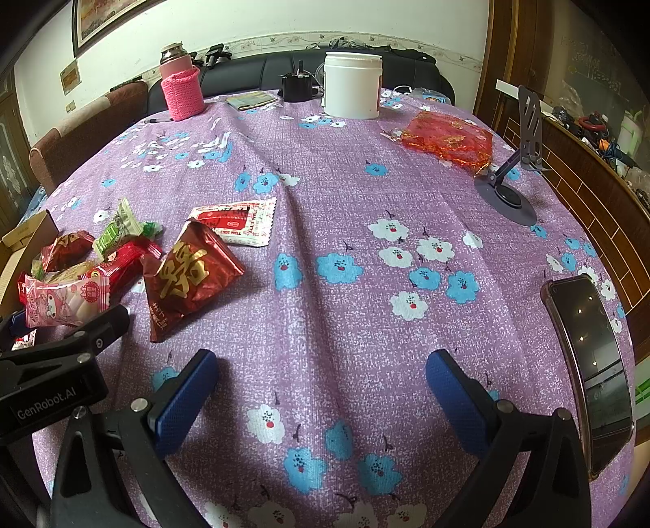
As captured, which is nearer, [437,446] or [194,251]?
[437,446]

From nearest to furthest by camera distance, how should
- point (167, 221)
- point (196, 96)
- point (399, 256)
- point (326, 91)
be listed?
1. point (399, 256)
2. point (167, 221)
3. point (326, 91)
4. point (196, 96)

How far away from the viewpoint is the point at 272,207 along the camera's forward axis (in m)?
0.165

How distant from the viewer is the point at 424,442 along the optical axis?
8.9 cm

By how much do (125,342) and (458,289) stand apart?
0.681 feet

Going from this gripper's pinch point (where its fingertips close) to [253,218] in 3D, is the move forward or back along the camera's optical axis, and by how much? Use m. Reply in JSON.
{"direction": "forward", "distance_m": 0.034}

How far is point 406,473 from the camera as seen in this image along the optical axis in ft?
0.264

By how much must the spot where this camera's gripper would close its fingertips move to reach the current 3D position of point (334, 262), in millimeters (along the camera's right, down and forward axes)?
(7, -47, 20)

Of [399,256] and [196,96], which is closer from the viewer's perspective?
[399,256]

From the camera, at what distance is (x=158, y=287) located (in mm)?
111

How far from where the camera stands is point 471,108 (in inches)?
43.36

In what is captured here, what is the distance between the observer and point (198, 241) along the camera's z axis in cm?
12.4

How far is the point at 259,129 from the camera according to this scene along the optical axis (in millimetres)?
285

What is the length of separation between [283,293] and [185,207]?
0.139m

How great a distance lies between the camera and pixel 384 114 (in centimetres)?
32.2

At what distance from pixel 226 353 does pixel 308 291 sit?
5.2cm

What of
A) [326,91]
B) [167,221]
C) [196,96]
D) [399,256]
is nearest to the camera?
[399,256]

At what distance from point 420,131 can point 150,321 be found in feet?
1.115

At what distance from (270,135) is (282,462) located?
1.038 ft

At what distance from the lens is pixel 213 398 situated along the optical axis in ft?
0.332

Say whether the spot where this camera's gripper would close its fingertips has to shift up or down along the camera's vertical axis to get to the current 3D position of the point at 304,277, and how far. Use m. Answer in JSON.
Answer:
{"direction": "up", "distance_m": 0.038}

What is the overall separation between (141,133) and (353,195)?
52.9cm

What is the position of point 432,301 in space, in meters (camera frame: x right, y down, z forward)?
(0.064, 0.012, 0.133)

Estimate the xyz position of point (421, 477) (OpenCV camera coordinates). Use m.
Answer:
(0.044, 0.087, 0.078)

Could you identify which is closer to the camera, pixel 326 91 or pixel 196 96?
pixel 326 91

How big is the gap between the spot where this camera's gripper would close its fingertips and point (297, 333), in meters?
0.029

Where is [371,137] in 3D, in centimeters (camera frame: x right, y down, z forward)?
(6.0, -17.0, 25.9)
